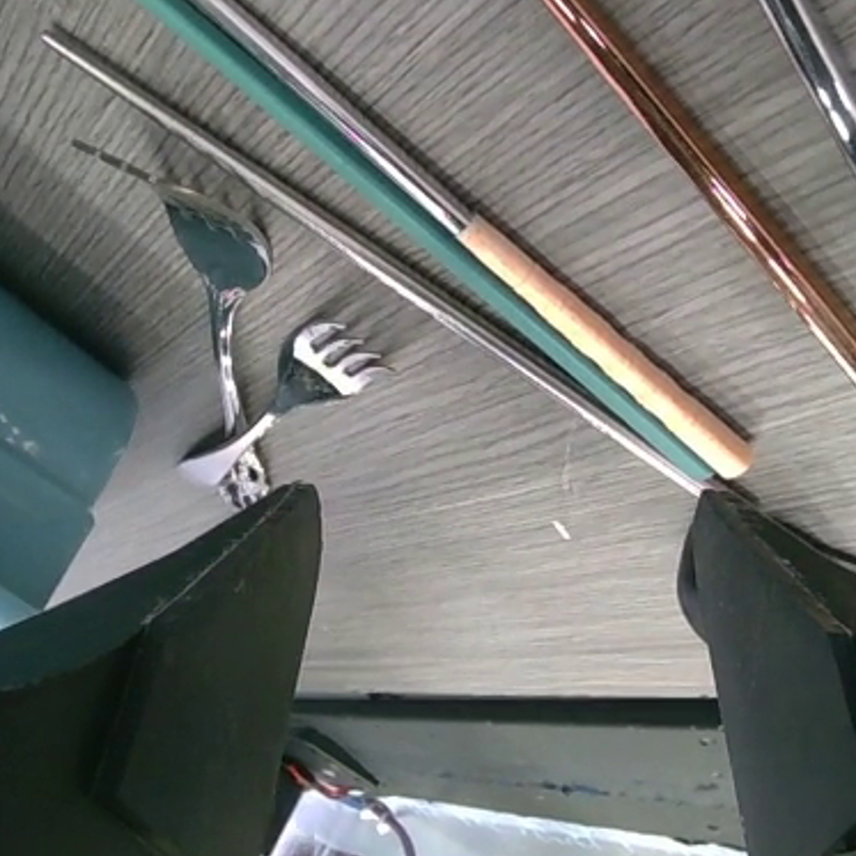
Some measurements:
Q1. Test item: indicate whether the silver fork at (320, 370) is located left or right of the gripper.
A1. left

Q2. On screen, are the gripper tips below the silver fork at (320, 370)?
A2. yes

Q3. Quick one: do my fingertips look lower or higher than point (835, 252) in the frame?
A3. lower

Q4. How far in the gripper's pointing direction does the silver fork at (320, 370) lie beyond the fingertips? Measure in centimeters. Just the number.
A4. 7.4

